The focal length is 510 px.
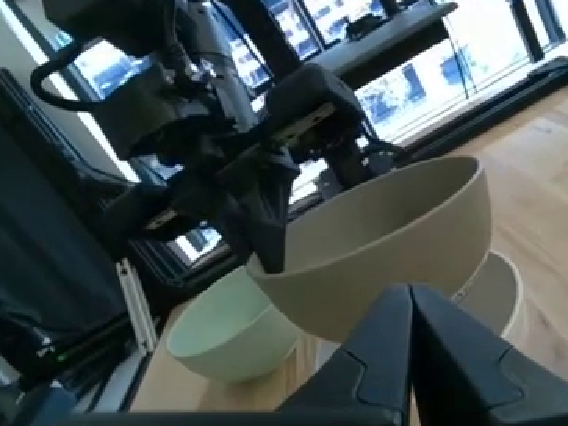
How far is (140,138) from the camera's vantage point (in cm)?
31.0

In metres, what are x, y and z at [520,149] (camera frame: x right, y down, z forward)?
(0.312, -0.084, 0.632)

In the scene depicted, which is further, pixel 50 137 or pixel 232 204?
pixel 50 137

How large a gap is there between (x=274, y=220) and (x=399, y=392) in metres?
0.28

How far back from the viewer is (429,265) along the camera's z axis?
0.24 m

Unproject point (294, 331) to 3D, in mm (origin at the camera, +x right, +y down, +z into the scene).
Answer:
(13, 122, 526)

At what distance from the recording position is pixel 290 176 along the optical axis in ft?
1.14

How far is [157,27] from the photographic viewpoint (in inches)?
12.48

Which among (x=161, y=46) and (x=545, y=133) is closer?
(x=161, y=46)

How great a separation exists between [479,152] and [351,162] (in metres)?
0.19

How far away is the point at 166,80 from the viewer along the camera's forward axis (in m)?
0.31

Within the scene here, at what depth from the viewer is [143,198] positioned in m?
0.38

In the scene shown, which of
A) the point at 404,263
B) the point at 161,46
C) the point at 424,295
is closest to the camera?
the point at 424,295

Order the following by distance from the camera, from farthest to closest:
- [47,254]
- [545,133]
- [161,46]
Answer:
[47,254]
[545,133]
[161,46]

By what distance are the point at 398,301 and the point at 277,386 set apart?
0.44 m

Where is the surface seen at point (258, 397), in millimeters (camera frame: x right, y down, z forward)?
(-23, 181, 505)

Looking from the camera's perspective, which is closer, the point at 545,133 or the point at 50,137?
the point at 545,133

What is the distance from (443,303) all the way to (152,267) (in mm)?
808

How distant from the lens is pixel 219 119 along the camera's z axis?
32.4cm

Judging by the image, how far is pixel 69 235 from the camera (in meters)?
3.27

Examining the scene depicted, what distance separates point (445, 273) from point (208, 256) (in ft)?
2.37

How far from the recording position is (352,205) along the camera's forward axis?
1.219ft

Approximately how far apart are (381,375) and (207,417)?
1.33 inches
